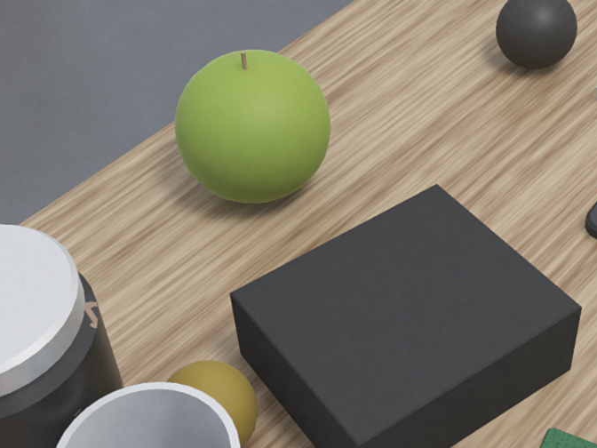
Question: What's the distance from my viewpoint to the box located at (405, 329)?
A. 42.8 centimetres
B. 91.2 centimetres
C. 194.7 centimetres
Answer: A

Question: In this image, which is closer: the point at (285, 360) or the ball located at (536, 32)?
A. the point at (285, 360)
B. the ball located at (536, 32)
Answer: A

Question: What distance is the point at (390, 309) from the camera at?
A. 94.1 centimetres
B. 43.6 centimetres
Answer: B

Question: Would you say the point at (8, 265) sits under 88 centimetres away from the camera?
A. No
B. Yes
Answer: B

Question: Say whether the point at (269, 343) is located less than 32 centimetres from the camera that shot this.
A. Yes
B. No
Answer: B

